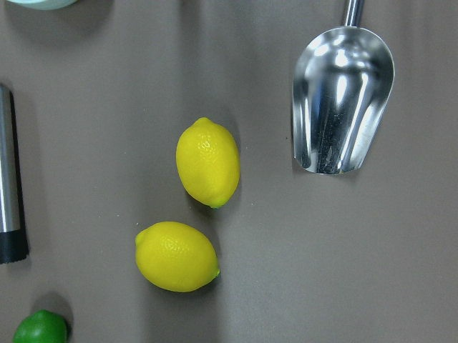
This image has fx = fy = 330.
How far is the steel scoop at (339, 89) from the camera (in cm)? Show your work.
Real span ≈ 15.0 cm
Edges: (313, 172), (359, 27)
Span in the image = sqrt((359 - 313)^2 + (172 - 27)^2) = 152 px
Distance from the camera = focal length * real span / span in the image = 330 * 15.0 / 152 = 32.6 cm
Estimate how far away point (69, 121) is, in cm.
38.9
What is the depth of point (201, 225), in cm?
37.9
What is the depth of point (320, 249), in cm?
36.9
